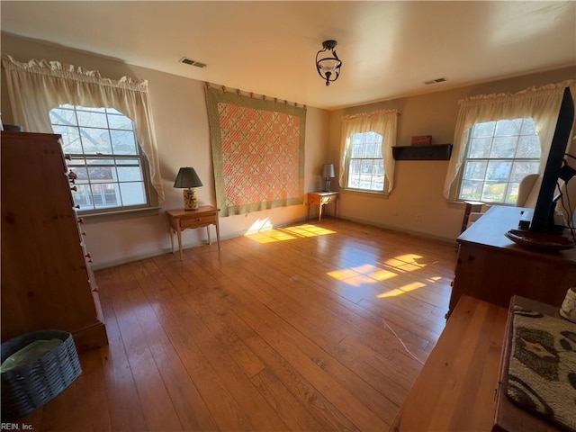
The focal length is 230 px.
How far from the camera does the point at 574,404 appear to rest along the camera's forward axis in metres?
0.54

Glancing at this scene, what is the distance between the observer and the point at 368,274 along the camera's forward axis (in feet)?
8.62

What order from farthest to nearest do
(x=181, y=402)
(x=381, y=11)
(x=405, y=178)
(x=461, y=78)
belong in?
(x=405, y=178) > (x=461, y=78) > (x=381, y=11) > (x=181, y=402)

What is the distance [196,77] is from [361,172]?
3.35 metres

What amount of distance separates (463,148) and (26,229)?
4722 mm

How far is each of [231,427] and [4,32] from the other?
3505 millimetres

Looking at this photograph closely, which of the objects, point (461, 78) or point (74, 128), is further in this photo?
point (461, 78)

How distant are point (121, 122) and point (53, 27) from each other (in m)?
0.91

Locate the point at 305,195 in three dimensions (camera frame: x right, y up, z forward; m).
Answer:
(0.38, 0.44, 4.91)

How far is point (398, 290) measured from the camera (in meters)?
2.31

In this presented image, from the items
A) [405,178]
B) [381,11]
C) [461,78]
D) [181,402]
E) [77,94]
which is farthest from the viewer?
[405,178]

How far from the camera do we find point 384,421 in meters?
1.14

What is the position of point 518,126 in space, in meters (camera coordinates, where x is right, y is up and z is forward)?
(3.04, 1.18, 3.00)

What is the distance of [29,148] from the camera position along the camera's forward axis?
1.26m

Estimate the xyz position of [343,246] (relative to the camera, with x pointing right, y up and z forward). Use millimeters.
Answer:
(856, -466, 3518)

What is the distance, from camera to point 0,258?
124 centimetres

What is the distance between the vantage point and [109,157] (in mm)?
2619

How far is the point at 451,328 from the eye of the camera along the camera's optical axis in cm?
104

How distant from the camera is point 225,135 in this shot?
3453 mm

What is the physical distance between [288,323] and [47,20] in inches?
121

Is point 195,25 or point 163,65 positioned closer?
point 195,25

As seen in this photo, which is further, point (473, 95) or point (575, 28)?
point (473, 95)

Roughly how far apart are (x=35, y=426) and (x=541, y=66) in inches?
205
